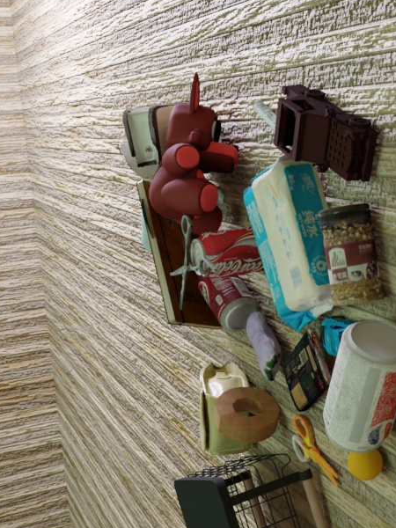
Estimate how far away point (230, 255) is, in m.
1.09
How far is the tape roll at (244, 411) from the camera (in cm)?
118.0
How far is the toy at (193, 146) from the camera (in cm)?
117.6
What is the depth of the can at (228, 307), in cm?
122.3
